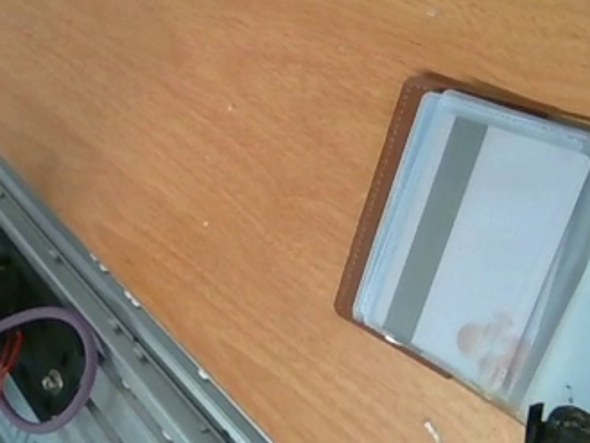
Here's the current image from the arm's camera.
So is pixel (578, 83) further from the camera than 15 centimeters, would you say?
yes

In this picture, how far from the camera is pixel (382, 329)?
around 28.2 centimeters

In terms of distance from the camera, by what margin does pixel (85, 266) exceed pixel (519, 15)?
around 20.1 centimeters

Camera-to-pixel (190, 338) range?
around 37.1 centimeters

Where along the depth axis is pixel (538, 277), counting from the camera?
around 24.6 centimeters

From where this photo was taken, how far away is pixel (110, 232)?
around 42.0 centimeters

